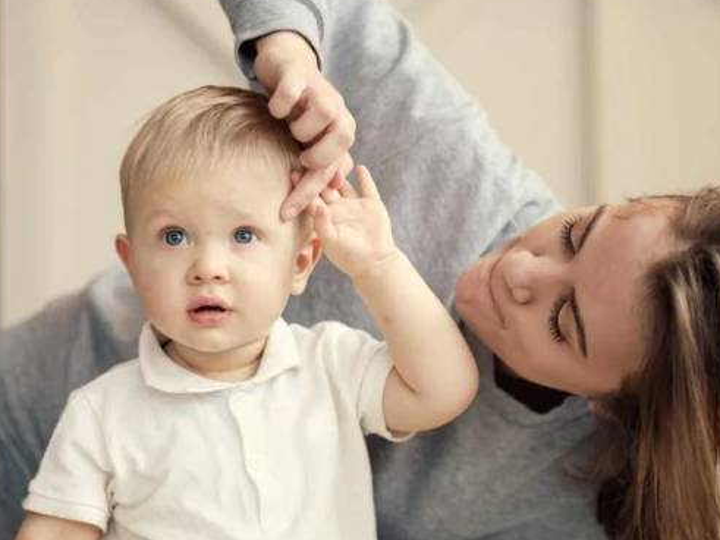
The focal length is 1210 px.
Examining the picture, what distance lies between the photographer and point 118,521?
101cm

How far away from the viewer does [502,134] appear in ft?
6.78

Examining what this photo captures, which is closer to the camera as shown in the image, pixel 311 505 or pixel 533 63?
pixel 311 505

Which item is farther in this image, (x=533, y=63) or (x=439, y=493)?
(x=533, y=63)

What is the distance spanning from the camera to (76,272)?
218cm

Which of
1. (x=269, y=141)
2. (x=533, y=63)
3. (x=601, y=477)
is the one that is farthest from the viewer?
(x=533, y=63)

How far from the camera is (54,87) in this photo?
6.82ft

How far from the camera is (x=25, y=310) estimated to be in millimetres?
2163

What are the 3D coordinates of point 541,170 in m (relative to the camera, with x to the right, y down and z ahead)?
(0.31, -0.17, 2.08)

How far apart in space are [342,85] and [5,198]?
971 mm

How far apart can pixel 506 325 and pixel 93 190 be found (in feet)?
3.96

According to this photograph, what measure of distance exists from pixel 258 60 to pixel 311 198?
0.17 meters

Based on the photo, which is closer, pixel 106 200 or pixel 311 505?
pixel 311 505

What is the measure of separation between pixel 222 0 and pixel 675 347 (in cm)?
56

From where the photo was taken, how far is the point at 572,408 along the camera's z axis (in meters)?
1.22

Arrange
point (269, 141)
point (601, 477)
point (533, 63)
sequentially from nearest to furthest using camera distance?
point (269, 141)
point (601, 477)
point (533, 63)

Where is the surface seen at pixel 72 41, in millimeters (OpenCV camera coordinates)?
(-500, -397, 2096)

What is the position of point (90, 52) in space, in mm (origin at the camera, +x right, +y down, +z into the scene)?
(-469, -378, 2095)

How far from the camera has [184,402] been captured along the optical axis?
100 cm

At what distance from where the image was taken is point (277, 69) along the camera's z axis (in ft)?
3.41

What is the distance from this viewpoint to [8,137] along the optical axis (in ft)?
6.86

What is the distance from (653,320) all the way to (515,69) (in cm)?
108

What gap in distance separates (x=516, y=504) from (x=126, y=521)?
1.42ft
